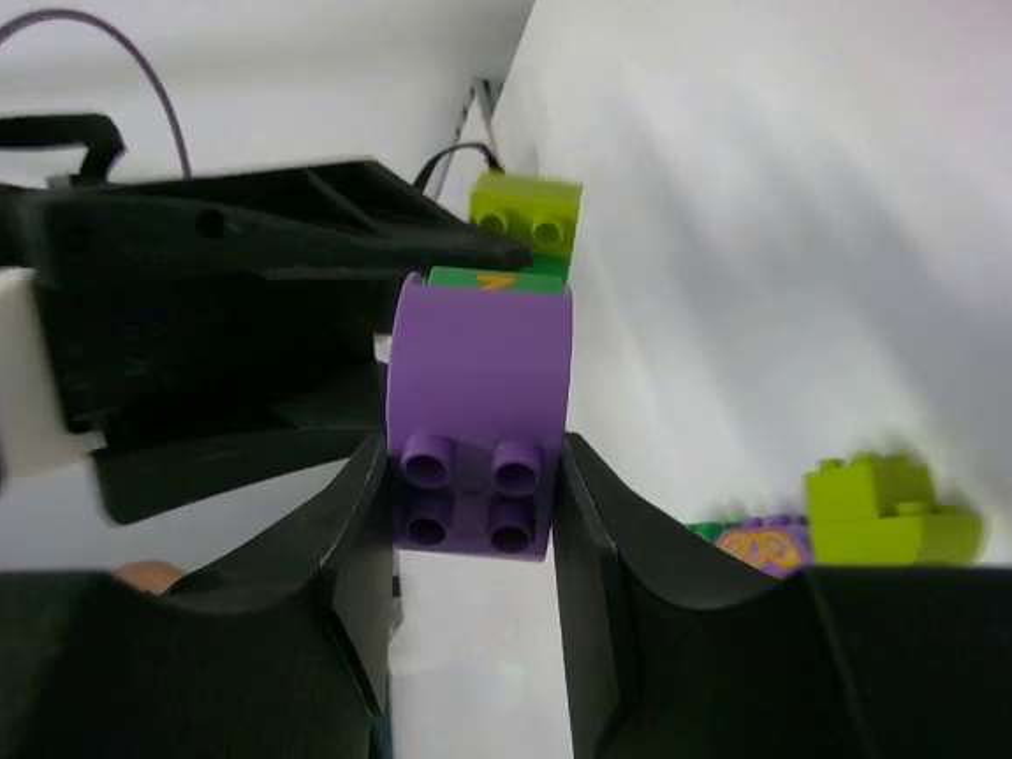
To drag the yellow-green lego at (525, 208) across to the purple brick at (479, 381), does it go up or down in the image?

Down

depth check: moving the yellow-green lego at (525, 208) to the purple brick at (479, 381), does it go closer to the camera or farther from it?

Closer

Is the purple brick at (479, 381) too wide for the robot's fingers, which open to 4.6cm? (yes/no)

No

